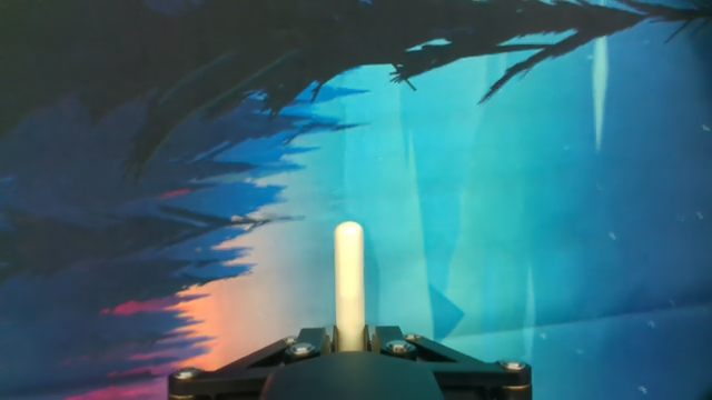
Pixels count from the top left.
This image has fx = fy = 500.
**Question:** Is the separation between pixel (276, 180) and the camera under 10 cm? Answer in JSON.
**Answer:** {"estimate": false}

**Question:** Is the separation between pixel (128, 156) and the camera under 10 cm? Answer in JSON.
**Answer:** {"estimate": false}

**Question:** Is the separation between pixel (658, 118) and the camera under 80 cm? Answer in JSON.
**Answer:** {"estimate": true}

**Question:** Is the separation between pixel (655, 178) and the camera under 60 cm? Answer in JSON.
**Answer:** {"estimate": true}

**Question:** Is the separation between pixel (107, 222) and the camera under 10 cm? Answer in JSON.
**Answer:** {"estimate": false}

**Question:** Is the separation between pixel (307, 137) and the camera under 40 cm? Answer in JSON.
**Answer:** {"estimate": true}

